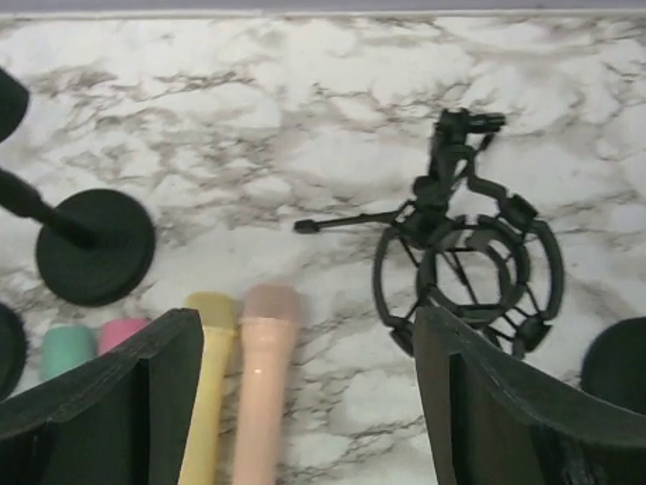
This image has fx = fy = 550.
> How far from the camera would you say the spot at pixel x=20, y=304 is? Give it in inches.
The spot at pixel x=20, y=304 sits about 19.6 in away.
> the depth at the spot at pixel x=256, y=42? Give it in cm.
I'd estimate 56.2 cm.
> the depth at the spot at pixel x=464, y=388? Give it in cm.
I'd estimate 9.5 cm.
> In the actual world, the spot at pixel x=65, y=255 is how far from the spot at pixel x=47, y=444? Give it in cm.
Just about 46.4 cm.
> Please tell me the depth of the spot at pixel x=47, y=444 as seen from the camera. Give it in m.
I'd say 0.068 m.
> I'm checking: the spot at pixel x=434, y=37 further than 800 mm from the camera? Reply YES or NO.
NO
